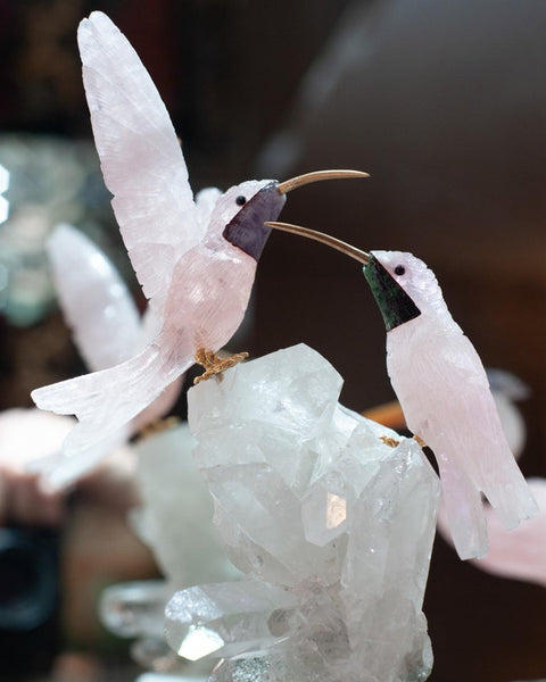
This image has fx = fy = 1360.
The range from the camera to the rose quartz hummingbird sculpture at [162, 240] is 15.6 in.
